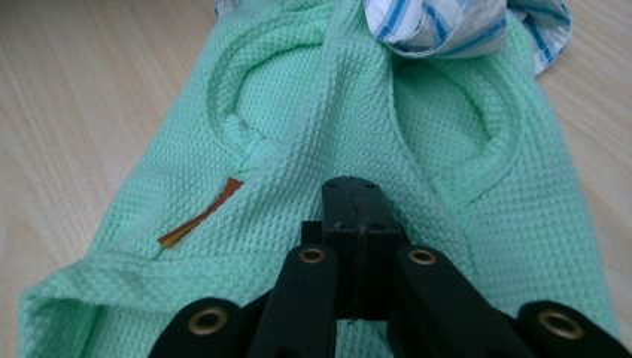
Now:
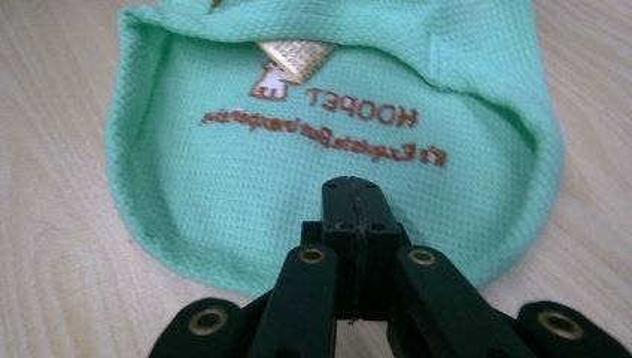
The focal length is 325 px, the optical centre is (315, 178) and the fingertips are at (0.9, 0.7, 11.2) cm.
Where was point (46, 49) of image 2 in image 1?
[50, 101]
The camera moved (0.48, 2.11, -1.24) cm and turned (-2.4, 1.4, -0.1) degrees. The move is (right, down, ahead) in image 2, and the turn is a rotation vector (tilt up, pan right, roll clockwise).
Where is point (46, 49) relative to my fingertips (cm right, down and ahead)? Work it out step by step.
Match in image 1: (50, 101)
Lens distortion: small
With the camera's turn undone = (50, 101) rotated by (2.4, -1.4, 0.1) degrees = (34, 84)
Shift in y = 84 - 49 = 35 px
Pixels from centre = 84 - 178 = -94 px
Depth = (focal length × move down - pixels from centre × move ahead) / shift = (325 × 2.11 - (-94) × (-1.24)) / 35 = (685.75 - 116.56) / 35 = 569.19 / 35 = 16.3 cm
Right of the camera = (x - centre x) × depth / focal length = (46 - 315) × 16.3 / 325 = -13.5 cm
Down from the camera = (y - centre y) × depth / focal length = (49 - 178) × 16.3 / 325 = -6.5 cm
Offset = (right, down, depth) - fingertips = (-13.5, -6.5, 16.3) - (0.9, 0.7, 11.2) = (-14.4, -7.2, 5.1) cm
Would the fingertips close on that exact spot? no
